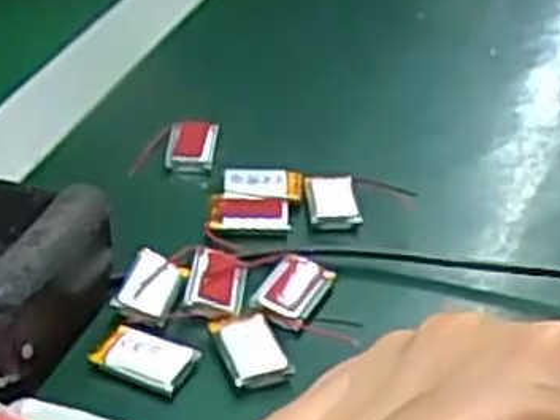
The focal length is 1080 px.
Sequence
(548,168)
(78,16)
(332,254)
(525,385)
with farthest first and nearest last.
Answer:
(78,16), (548,168), (332,254), (525,385)

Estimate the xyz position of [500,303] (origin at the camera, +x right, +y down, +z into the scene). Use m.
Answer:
(0.081, 0.035, 0.403)

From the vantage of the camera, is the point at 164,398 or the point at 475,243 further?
the point at 475,243

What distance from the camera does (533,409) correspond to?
16.1cm

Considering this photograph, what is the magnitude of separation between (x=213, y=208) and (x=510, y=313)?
0.119 metres

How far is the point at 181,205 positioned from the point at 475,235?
0.377ft

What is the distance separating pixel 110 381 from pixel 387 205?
0.141m

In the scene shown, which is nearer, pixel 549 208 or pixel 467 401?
pixel 467 401

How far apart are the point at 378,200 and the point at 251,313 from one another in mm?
88

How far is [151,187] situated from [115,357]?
0.355ft

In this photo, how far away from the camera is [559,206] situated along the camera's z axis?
17.68 inches

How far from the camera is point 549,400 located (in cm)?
16.3

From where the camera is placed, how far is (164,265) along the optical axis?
0.387 metres

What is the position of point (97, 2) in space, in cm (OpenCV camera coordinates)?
(-15.4, -17.5, 92.1)

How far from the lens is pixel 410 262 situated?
403 mm

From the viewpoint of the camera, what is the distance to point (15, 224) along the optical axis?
0.394 m

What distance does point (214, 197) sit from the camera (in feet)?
1.399

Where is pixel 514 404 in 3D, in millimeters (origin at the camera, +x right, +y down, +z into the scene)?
(35, 29, 162)

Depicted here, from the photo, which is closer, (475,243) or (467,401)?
(467,401)

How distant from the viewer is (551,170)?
465 millimetres

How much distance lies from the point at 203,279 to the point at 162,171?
0.281 feet

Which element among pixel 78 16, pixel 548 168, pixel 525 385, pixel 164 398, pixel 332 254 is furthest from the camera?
pixel 78 16

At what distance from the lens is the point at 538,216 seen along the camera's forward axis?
1.443 feet
